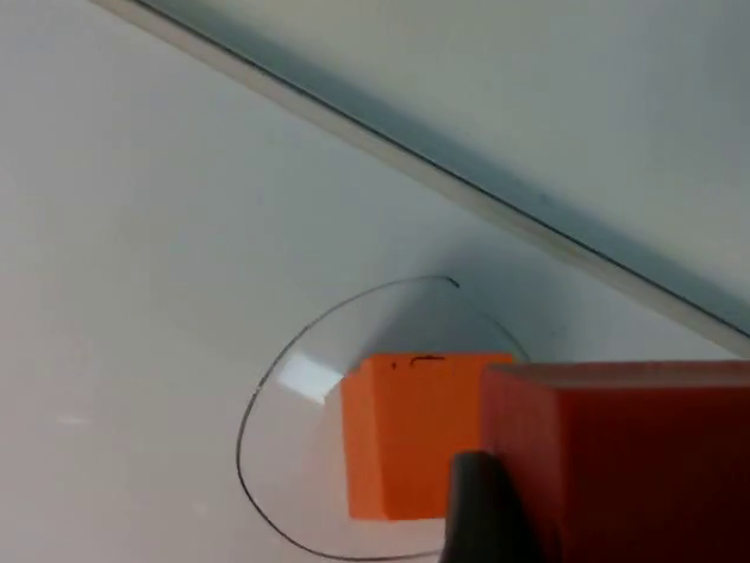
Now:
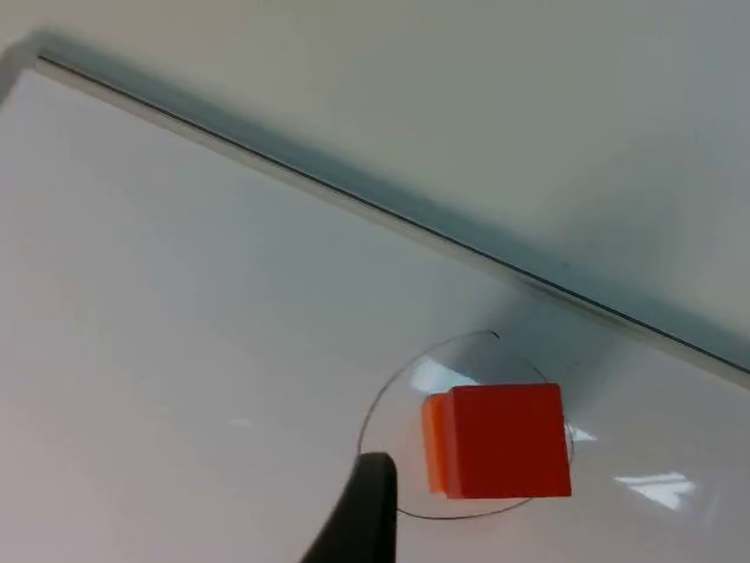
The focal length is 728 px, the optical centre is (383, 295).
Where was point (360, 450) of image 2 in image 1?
[246, 442]
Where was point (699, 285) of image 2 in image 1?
[713, 235]
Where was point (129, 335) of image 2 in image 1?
out of view
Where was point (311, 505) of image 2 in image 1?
[161, 528]
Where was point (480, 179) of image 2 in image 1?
[438, 68]
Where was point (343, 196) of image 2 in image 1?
[241, 65]
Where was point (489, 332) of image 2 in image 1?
[446, 278]
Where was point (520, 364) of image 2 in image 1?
[487, 325]
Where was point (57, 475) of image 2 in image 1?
out of view
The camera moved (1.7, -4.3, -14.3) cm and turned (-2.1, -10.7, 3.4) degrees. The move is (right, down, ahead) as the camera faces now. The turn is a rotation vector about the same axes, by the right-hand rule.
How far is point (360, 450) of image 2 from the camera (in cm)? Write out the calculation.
In image 1: (246, 442)
Lens distortion: small
Without the rotation = (246, 442) rotated by (2.1, 10.7, -3.4) degrees = (392, 416)
Shift in y = 416 − 450 = -34 px
Pixels from centre = 416 − 295 = 121 px
Depth = (focal length × move down − pixels from centre × move ahead) ÷ shift = (728 × (-4.3) − 121 × (-14.3)) ÷ (-34) = (-3130.4 − (-1730.3)) ÷ (-34) = -1400.1 ÷ (-34) = 41.2 cm
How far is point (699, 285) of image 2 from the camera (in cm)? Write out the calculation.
In image 1: (713, 235)
Lens distortion: small
Without the rotation = (713, 235) rotated by (2.1, 10.7, -3.4) degrees = (891, 174)
Shift in x = 891 − 699 = 192 px
Pixels from centre = 891 − 383 = 508 px
Depth = (focal length × move right − pixels from centre × move ahead) ÷ shift = (728 × 1.7 − 508 × (-14.3)) ÷ 192 = (1237.6 − (-7264.4)) ÷ 192 = 8502 ÷ 192 = 44.3 cm
